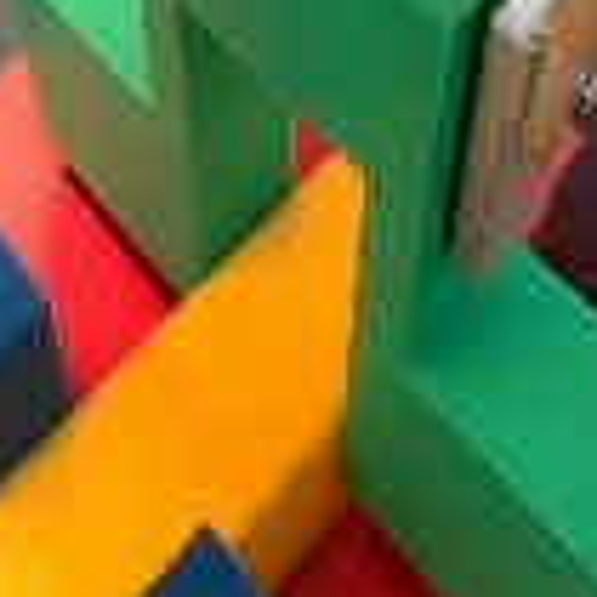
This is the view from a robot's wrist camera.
[request] What distance separates pixel <105, 31> from the camera? Answer in meters.
[reply] ~0.176 metres
[request] How far from the camera would you say pixel <565, 298> is? Answer in meters.
[reply] ~0.150 metres
[request] How far does the camera sit from pixel <548, 8>? Answer in meters.
[reply] ~0.101 metres
[request] Pixel <326, 71> and pixel <110, 491>: which of them is farther from the lens?
[reply] pixel <110, 491>
[request] depth from camera for pixel <218, 207>
Answer in meters.
[reply] ~0.184 metres
[request] how far away is pixel <343, 343> from the camera in this shot
Answer in meters.
[reply] ~0.178 metres
